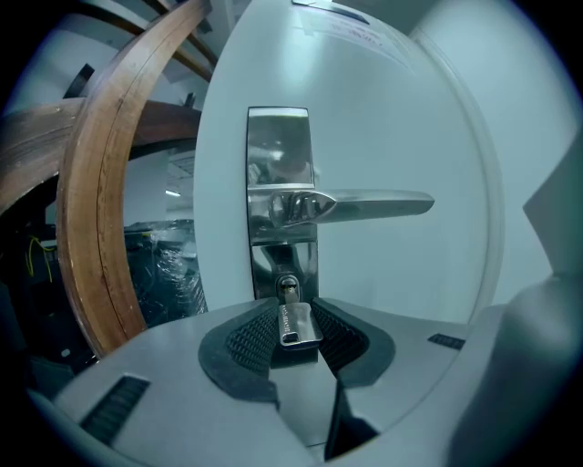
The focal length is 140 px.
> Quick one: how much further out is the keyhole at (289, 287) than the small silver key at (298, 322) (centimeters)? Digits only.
3.6
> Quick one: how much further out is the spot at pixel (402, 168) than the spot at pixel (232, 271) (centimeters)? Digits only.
2.7
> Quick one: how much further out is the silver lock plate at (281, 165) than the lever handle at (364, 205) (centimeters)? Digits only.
3.5
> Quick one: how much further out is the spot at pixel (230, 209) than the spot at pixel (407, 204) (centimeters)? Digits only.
3.5
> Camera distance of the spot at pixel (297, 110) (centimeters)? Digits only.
12.3
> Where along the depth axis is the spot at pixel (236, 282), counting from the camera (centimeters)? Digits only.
12.5
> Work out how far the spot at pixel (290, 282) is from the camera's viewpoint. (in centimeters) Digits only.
13.4
